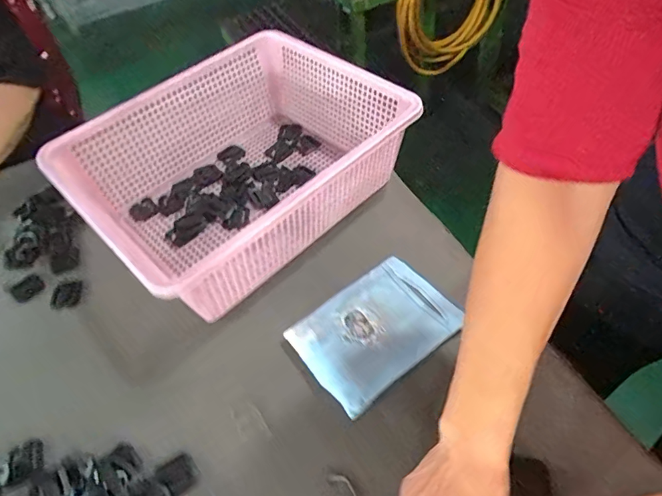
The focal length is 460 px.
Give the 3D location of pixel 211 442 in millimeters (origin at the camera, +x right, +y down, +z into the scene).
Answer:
(-118, 193, 454)

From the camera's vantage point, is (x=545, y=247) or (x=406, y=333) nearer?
(x=545, y=247)

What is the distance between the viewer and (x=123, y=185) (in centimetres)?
63.4

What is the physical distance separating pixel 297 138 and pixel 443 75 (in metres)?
1.109

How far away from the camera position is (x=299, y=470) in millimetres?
434

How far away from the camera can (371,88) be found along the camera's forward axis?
634mm

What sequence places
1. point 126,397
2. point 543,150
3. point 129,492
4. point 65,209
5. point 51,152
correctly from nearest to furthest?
point 543,150, point 129,492, point 126,397, point 51,152, point 65,209

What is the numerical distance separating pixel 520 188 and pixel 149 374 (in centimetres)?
42.3

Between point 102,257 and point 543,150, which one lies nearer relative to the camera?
point 543,150

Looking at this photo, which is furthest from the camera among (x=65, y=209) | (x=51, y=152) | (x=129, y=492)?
(x=65, y=209)

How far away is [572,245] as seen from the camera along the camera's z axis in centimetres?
30.7

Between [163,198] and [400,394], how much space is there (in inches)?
16.99

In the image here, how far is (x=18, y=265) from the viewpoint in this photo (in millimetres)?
606

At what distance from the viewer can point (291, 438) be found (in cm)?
45.4

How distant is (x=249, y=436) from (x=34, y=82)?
2.667ft

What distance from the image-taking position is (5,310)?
561 mm

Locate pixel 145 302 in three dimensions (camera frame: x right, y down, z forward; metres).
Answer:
(-0.229, 0.067, 0.567)

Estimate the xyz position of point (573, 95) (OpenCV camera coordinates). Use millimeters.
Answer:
(144, -91, 273)

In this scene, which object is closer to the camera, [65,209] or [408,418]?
[408,418]

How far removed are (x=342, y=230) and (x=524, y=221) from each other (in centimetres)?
32.3

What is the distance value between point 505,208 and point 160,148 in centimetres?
51.6

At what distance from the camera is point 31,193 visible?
697 millimetres

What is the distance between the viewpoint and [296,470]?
434 millimetres
